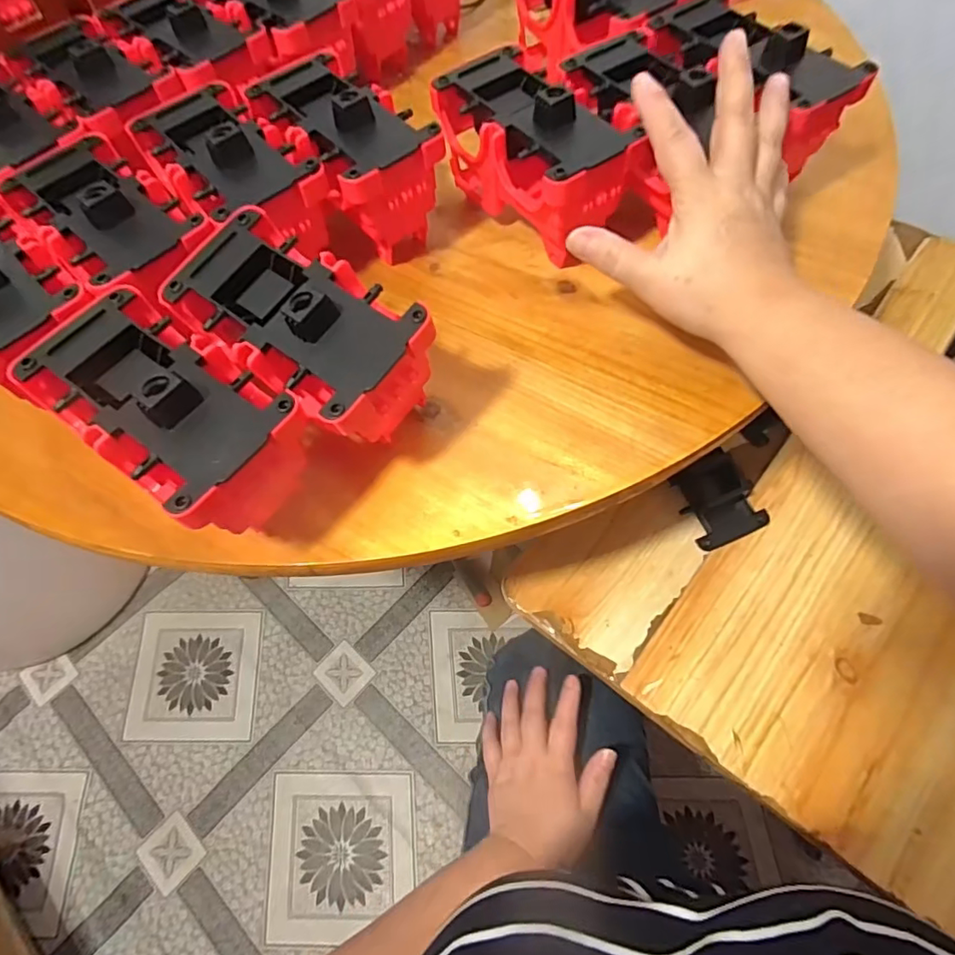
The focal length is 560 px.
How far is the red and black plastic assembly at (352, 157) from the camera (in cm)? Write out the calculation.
Opposite edges: (271, 74), (423, 245)
Real size ≈ 17.3 cm
Size in pixels = √((423 - 271)² + (245 - 74)²) = 229 px
Distance from the camera = focal length × real size / size in pixels = 560 × 17.3 / 229 = 42.3 cm
